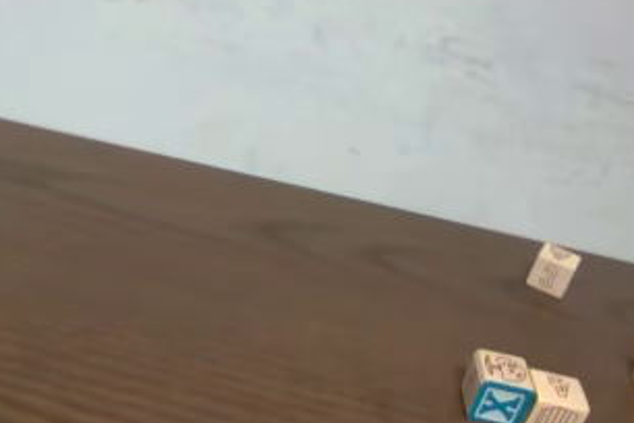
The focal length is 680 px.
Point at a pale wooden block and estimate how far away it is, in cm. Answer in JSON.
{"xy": [558, 417], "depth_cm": 37.3}
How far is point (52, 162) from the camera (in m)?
0.551
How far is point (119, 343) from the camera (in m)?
0.380
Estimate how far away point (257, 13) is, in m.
0.538
